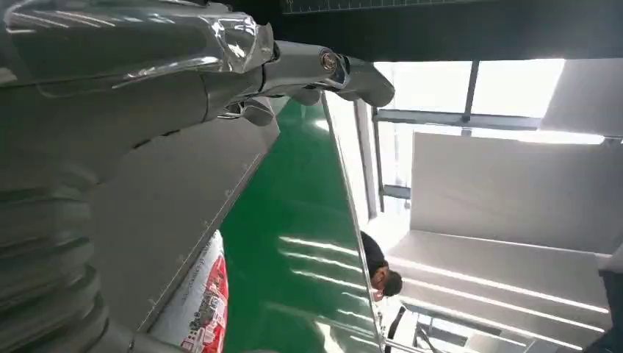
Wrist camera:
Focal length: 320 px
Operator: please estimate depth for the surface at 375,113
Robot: I'd estimate 3.46 m.
